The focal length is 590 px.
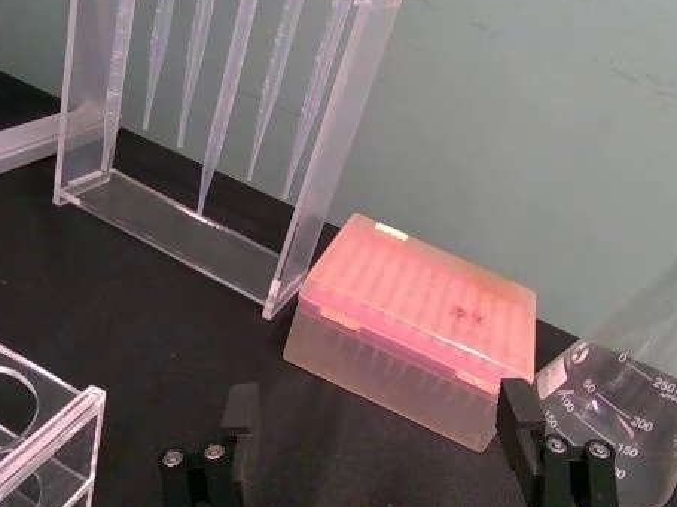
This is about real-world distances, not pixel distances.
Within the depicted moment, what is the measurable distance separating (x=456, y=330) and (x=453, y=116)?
1.407ft

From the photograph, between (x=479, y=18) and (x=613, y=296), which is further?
(x=613, y=296)

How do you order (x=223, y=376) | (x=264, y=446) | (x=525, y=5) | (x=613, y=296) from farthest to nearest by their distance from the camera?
(x=613, y=296), (x=525, y=5), (x=223, y=376), (x=264, y=446)

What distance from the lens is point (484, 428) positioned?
287 millimetres

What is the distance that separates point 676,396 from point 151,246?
0.928 ft

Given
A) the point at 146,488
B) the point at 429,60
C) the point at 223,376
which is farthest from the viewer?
the point at 429,60

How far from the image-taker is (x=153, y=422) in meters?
0.254

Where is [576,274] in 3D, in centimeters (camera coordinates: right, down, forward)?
(28.3, 2.4, 70.0)

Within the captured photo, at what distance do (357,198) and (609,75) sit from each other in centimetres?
31.6

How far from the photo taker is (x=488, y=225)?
70.5 cm

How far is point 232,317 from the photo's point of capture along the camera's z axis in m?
0.322

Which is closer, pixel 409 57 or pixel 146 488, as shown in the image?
pixel 146 488

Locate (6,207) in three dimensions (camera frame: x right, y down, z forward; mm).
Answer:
(-194, -27, 338)

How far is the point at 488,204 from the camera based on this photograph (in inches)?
27.27

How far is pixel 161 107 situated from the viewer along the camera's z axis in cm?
76.7

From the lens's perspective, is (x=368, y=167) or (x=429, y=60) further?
(x=368, y=167)

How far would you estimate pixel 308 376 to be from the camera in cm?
30.2

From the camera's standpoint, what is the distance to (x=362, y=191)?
2.413 ft

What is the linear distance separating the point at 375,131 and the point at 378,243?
1.288 feet

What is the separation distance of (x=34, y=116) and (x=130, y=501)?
32.2 cm

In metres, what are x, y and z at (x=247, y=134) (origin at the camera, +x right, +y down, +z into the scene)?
(-0.116, -0.153, 0.742)

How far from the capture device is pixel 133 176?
1.346 feet
